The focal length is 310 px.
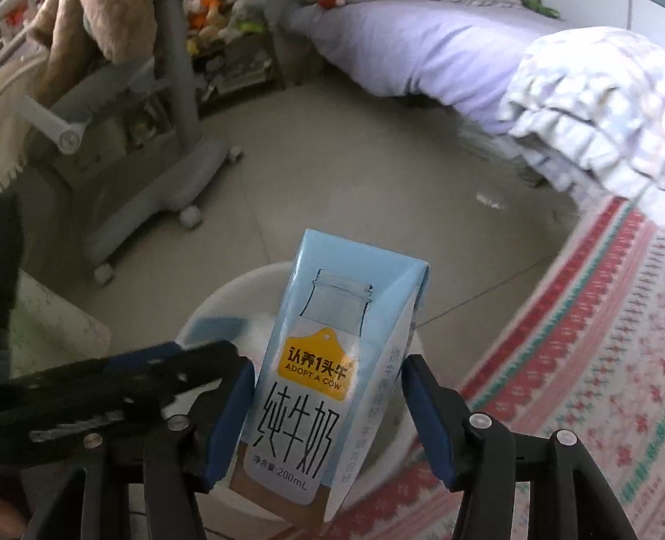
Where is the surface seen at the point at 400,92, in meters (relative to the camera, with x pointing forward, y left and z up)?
(0.725, -0.181, 0.479)

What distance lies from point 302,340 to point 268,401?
0.026 metres

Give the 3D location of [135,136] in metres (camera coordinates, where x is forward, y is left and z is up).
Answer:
(1.166, 0.932, 0.647)

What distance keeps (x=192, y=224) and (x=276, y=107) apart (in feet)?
2.349

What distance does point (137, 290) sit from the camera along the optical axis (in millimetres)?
671

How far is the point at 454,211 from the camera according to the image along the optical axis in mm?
661

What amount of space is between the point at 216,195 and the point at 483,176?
73.7 cm

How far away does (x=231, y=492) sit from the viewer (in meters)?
0.141

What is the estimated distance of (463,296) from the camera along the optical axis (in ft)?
1.753

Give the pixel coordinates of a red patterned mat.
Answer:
(604, 357)

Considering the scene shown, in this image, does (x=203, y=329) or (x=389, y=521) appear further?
(x=203, y=329)

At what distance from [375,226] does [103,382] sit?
62.8cm

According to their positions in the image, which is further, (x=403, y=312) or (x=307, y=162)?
(x=307, y=162)

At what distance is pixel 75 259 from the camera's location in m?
0.808

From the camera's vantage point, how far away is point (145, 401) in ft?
0.269

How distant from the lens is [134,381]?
82mm

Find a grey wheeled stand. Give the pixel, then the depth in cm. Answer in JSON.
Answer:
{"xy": [165, 180], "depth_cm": 75.9}

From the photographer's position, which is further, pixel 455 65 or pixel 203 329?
pixel 455 65

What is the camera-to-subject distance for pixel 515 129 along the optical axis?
1.061 feet

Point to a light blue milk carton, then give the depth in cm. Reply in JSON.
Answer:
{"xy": [327, 346], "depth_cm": 10.1}
